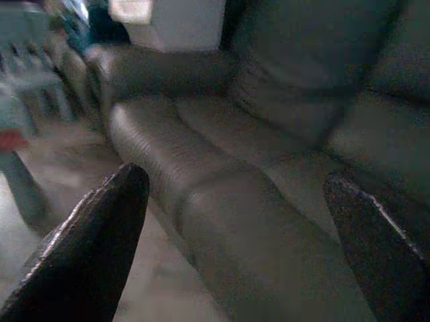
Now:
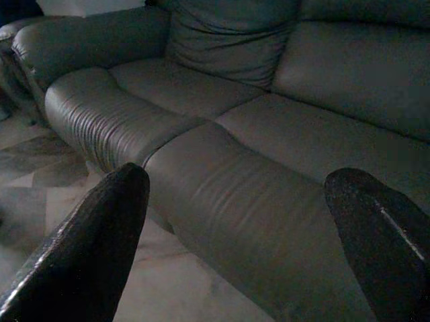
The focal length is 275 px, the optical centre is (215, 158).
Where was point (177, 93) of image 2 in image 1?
[230, 134]
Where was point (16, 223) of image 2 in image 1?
[56, 218]
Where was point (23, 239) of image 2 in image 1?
hidden
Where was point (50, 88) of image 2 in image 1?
[119, 106]
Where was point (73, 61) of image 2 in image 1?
[145, 87]
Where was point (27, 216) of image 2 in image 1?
[67, 214]
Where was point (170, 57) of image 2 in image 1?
[230, 98]
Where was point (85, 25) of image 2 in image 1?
[162, 58]
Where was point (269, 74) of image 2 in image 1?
[323, 133]
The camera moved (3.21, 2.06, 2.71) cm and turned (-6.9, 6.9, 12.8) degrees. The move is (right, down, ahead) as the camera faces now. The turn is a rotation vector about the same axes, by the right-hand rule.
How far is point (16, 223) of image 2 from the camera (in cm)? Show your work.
Same point in image 1: (56, 218)
Lens distortion: small
Without the rotation = (56, 218) rotated by (6.9, -6.9, -12.8) degrees = (29, 226)
Disparity in x = 29 - 16 = 13 px
Pixels from centre = 29 - 215 = -186 px
Depth = (focal length × move right - pixels from centre × move ahead) / disparity = (275 × 3.21 - (-186) × 2.71) / 13 = (882.75 - (-504.06)) / 13 = 1386.81 / 13 = 106.7 cm
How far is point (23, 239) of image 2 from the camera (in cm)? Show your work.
Same point in image 1: hidden, so can't triangulate
Depth ≈ 100.9 cm
